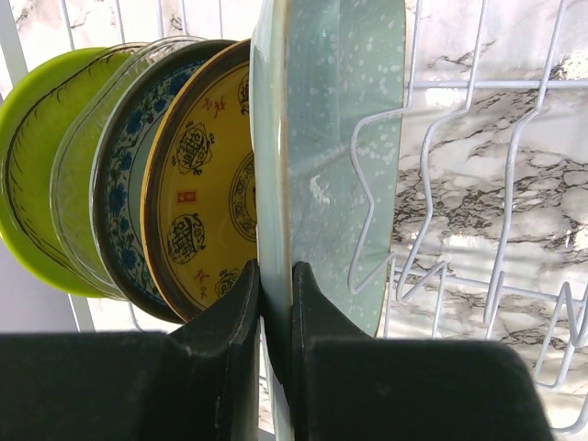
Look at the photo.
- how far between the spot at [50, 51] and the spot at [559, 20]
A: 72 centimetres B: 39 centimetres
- B
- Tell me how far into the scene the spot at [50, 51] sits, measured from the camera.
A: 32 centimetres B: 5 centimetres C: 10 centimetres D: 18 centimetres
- A
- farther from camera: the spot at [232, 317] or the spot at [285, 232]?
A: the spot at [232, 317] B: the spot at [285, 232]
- B
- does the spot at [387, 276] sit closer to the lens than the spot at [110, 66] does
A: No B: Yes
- A
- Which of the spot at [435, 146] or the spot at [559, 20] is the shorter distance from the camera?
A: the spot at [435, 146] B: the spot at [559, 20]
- B
